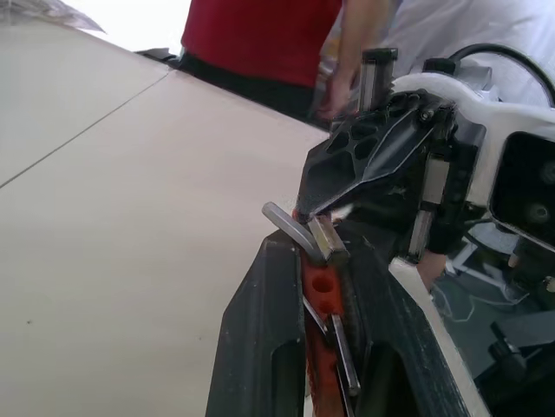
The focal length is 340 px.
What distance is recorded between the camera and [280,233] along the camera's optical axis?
0.09 m

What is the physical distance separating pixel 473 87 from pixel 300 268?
0.13m

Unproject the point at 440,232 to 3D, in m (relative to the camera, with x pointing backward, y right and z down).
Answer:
(-0.150, 0.071, 0.010)

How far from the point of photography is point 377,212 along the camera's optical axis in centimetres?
15.1

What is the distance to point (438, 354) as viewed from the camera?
60mm

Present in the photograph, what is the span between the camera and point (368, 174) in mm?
108

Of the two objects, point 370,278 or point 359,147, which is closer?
point 370,278

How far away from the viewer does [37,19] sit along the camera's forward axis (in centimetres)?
56.5

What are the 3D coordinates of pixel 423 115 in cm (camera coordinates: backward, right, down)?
(-13.0, 5.5, -3.6)

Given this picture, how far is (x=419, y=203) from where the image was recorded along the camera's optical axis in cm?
14.2

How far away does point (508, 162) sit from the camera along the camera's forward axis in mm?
128

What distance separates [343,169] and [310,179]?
13 mm

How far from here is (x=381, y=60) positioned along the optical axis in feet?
0.40

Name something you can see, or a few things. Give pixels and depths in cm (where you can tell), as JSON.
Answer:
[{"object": "red shirt", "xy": [259, 34]}, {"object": "holder", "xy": [320, 287], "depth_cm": 7.8}]

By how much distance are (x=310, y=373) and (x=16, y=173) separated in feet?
0.95

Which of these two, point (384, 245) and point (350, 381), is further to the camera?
point (384, 245)

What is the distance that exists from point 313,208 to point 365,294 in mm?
31
